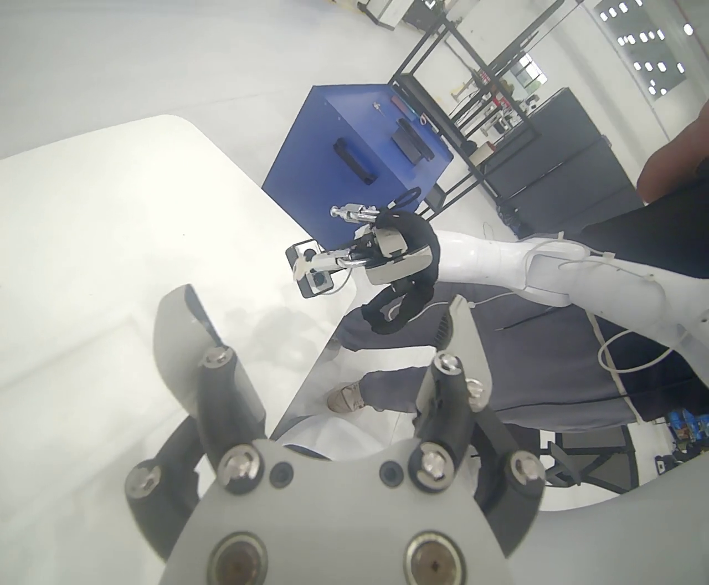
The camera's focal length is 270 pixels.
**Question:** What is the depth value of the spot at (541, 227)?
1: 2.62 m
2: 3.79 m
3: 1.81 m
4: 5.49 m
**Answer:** 2

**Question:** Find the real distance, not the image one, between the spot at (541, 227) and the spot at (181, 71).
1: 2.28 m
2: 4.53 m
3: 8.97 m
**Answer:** 2

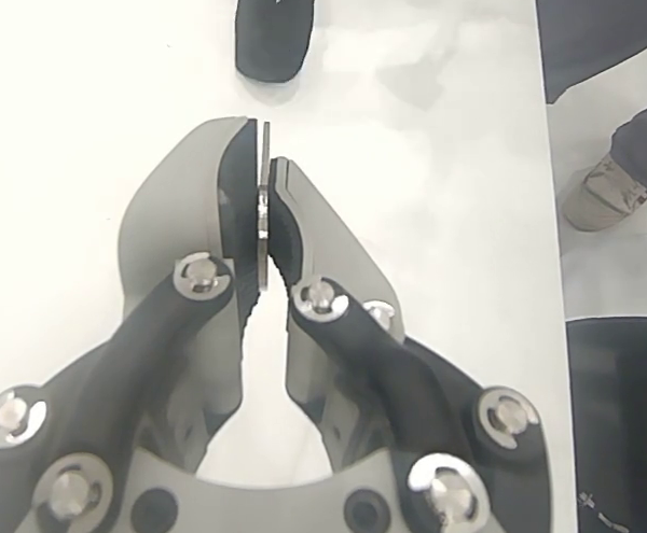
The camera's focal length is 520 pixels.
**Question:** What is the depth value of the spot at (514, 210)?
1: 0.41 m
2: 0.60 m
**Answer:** 1

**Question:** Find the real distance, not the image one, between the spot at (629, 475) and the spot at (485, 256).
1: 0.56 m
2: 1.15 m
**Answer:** 1

